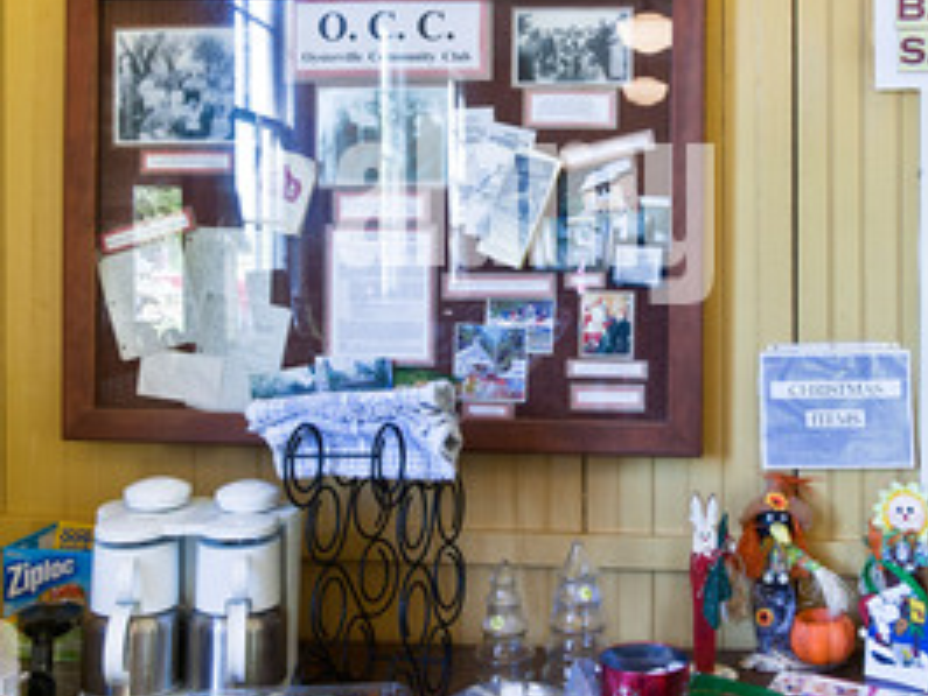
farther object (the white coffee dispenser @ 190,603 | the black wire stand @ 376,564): The black wire stand.
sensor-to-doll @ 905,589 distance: 1.75 meters.
